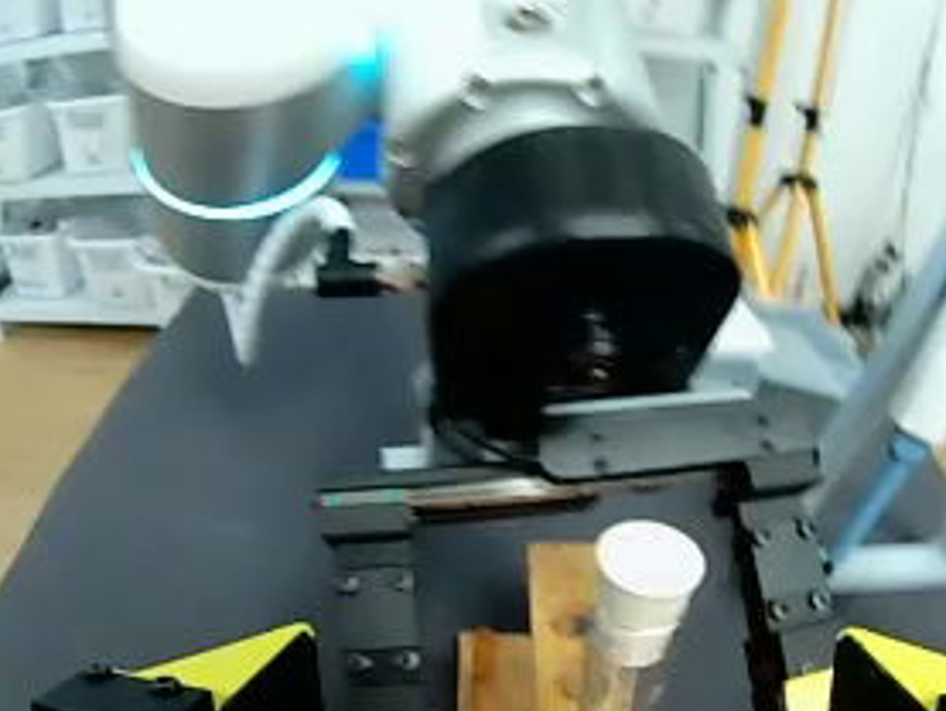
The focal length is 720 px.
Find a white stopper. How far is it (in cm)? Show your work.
Pixel: (647, 558)
Edge pixels: (600, 591), (692, 595)
Apparent span = √((692 - 600)² + (595 - 591)²) = 92 px
True span ≈ 1.9 cm
Depth = focal length · true span / apparent span = 720 · 1.9 / 92 = 14.9 cm
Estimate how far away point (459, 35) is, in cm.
20.3
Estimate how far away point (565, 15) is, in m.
0.209
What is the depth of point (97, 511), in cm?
40.3
